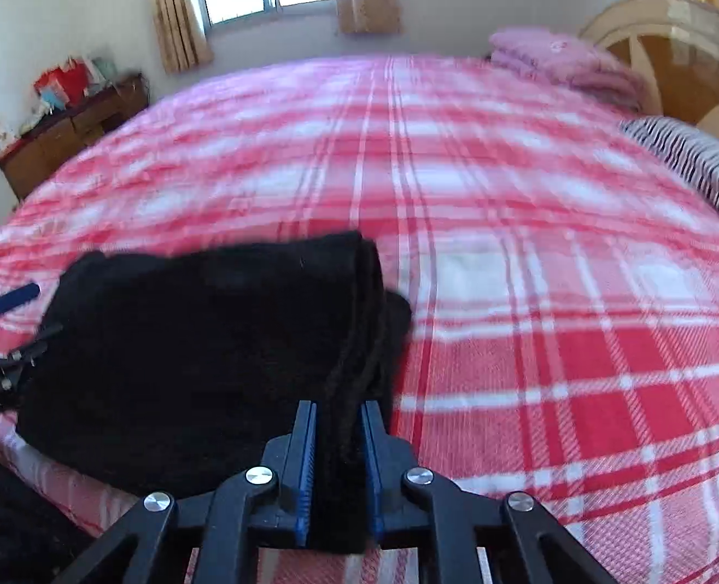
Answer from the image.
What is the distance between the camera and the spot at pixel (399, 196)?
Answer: 280 mm
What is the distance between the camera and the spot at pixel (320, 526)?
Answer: 101 mm
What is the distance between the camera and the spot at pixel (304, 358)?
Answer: 147 mm
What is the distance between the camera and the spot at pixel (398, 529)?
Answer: 58 mm
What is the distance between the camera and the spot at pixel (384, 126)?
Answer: 429 mm
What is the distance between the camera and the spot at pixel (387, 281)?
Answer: 196 mm
